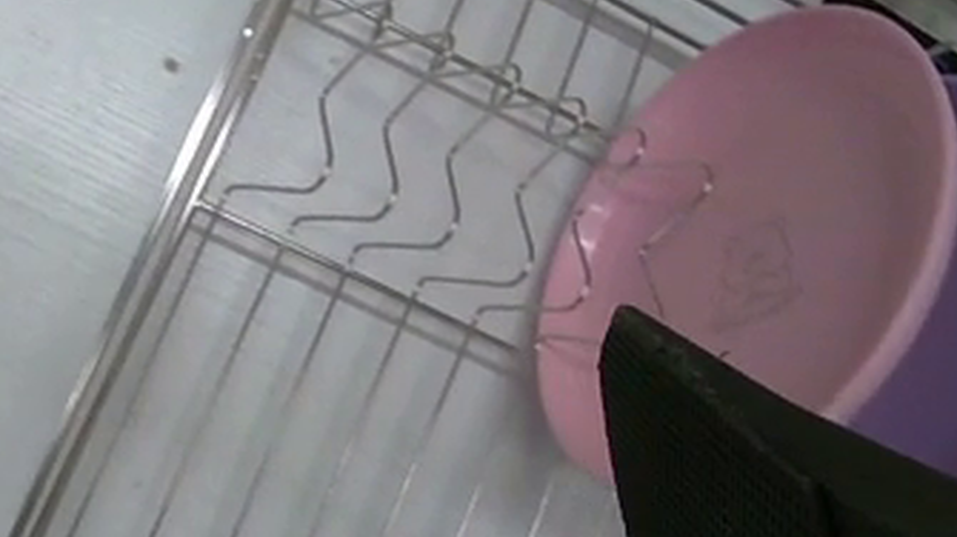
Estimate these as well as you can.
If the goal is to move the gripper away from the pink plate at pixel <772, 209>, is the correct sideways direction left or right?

left

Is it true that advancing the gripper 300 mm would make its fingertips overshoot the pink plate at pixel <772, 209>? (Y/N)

Y

